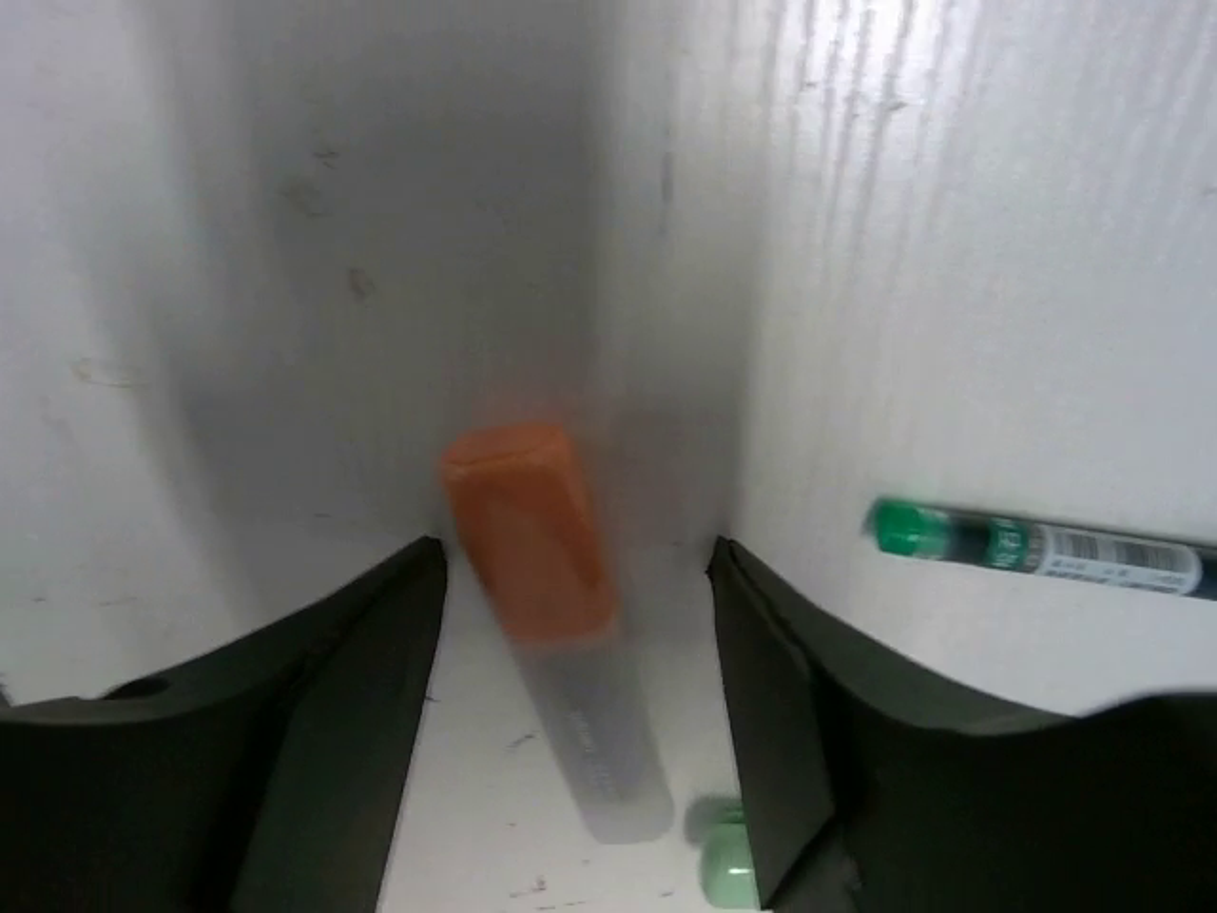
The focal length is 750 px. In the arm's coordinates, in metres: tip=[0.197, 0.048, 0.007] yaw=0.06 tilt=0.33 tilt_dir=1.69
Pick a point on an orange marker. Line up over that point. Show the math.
Orange marker: pixel (514, 480)
Spot straight below the gripper: (577, 550)
Error right in the picture ≈ -0.008 m
Error up in the picture ≈ 0.028 m
Picture right, in the arm's axes = (cos(yaw), sin(yaw)) = (cos(0.06), sin(0.06)) = (0.998, 0.060)
Picture up, in the arm's axes = (-sin(yaw), cos(yaw)) = (-0.060, 0.998)
Move = error right × picture right + error up × picture up = -0.008 × (0.998, 0.060) + 0.028 × (-0.060, 0.998) = (-0.010, 0.027) m
Target = tip + move = (0.197, 0.048) + (-0.010, 0.027) = (0.187, 0.075) m
Distance to move = √((-0.010)² + 0.027²) = 0.029 m
Lined up to begin with (within 0.02 m)? 0.029 ≥ 0.02, so no
